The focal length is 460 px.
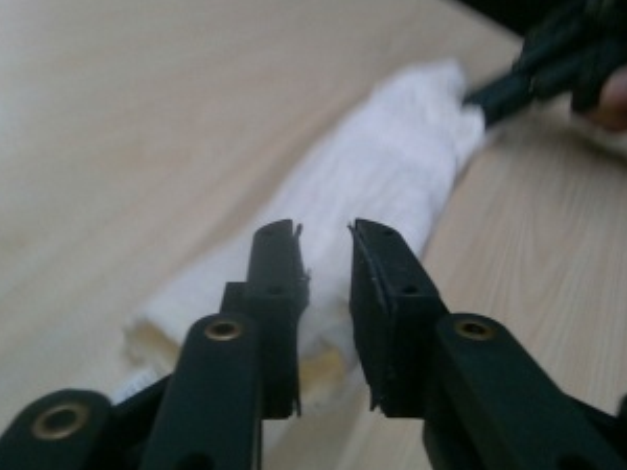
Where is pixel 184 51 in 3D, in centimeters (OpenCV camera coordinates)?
(-7.7, -11.1, 26.6)

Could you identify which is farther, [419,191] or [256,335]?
[419,191]

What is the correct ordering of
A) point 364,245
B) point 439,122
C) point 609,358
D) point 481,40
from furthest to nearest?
point 481,40 > point 439,122 > point 609,358 > point 364,245

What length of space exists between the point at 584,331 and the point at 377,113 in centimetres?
15.6

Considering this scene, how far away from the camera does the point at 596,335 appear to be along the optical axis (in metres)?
0.232

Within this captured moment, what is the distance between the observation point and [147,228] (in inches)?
6.95

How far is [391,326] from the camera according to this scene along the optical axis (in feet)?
0.251

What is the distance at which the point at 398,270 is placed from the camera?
0.084 m

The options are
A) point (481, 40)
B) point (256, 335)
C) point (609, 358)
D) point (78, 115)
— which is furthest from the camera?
point (481, 40)

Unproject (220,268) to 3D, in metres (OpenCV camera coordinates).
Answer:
(-0.035, 0.012, 0.167)

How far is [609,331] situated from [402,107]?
6.40 inches

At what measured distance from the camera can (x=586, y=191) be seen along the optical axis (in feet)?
1.069

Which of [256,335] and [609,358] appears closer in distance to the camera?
[256,335]

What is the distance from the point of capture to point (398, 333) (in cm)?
7.7

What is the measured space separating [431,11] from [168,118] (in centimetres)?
35.5

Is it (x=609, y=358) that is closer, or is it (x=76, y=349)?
(x=76, y=349)

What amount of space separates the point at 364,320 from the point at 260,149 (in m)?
0.159

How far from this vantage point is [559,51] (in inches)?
11.78

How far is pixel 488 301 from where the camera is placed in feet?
0.721

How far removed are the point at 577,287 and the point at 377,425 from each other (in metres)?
0.154

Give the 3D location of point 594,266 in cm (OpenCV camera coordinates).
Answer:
(16.0, 1.8, 27.1)

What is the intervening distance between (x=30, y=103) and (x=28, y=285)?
3.86 inches

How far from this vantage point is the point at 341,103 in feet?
0.950
